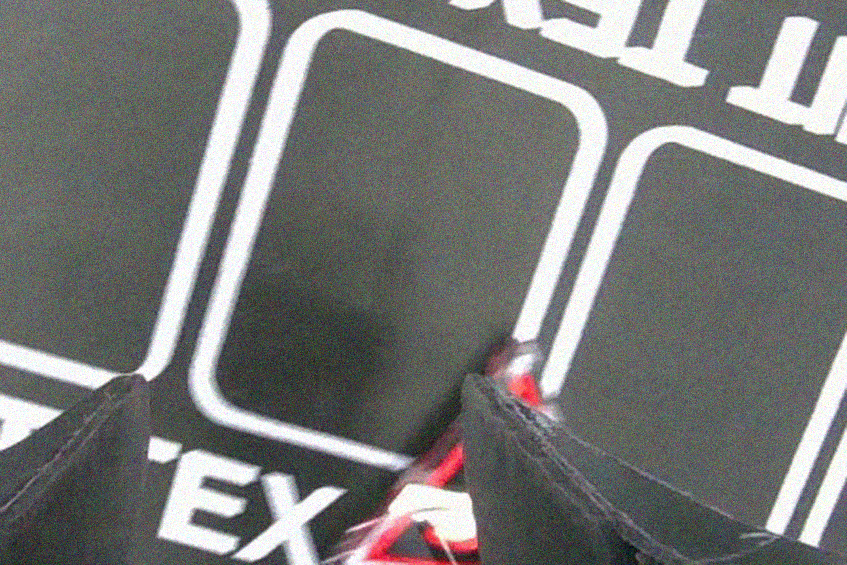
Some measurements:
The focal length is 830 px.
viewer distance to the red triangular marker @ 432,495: 7.6 inches
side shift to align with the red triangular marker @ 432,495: right by 1.2 inches
